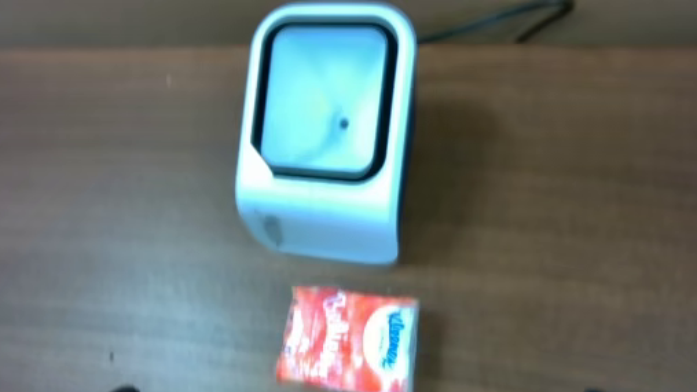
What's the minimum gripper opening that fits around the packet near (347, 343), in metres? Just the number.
0.07
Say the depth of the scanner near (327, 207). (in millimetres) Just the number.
227
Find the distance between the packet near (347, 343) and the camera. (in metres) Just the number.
0.23
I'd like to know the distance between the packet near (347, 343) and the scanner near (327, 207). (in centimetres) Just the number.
7
